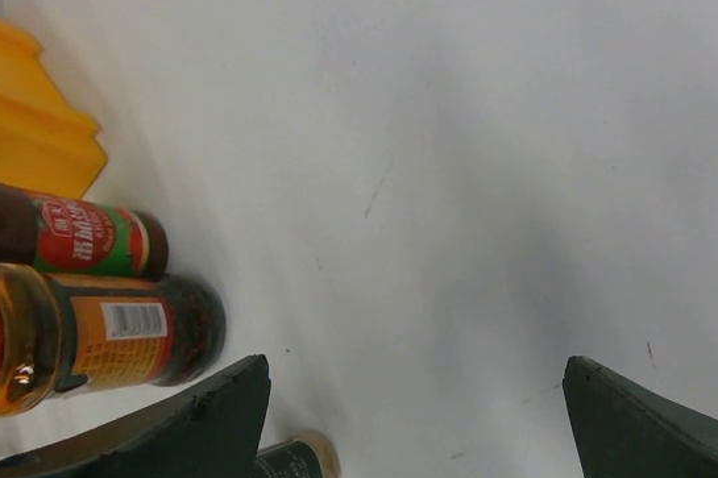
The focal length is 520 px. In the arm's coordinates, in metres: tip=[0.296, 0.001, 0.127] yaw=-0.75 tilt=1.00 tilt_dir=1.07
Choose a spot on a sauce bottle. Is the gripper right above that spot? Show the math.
Sauce bottle: at (49, 233)
Going straight down, the gripper lands at: (499, 354)
Gap right in the image ≈ -0.206 m
Gap up in the image ≈ 0.061 m
Image right, in the arm's axes = (cos(yaw), sin(yaw)) = (cos(-0.75), sin(-0.75)) = (0.732, -0.682)
Image up, in the arm's axes = (-sin(yaw), cos(yaw)) = (0.682, 0.732)
Move = gap right × image right + gap up × image up = -0.206 × (0.732, -0.682) + 0.061 × (0.682, 0.732) = (-0.109, 0.185) m
Goal = tip + move = (0.296, 0.001) + (-0.109, 0.185) = (0.187, 0.186) m
Length of the move = √((-0.109)² + 0.185²) = 0.215 m
Lined up (within 0.02 m)? 0.215 ≥ 0.02, so no
